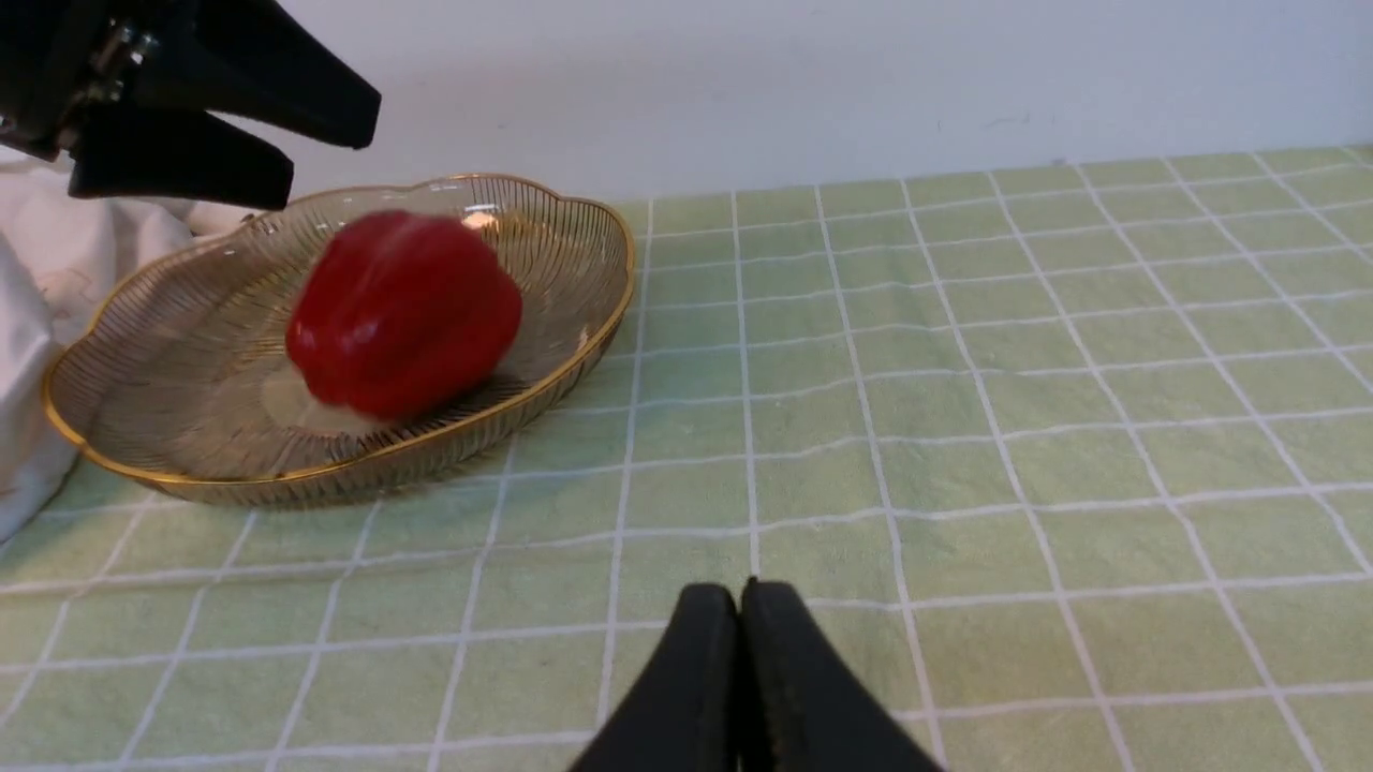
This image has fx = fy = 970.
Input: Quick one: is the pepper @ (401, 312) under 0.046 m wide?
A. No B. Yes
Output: A. No
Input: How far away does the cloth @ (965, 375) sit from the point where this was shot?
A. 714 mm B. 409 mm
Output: B. 409 mm
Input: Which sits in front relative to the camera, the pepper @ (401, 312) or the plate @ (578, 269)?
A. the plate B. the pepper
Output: B. the pepper
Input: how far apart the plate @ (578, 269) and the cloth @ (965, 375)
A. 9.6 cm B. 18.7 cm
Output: B. 18.7 cm
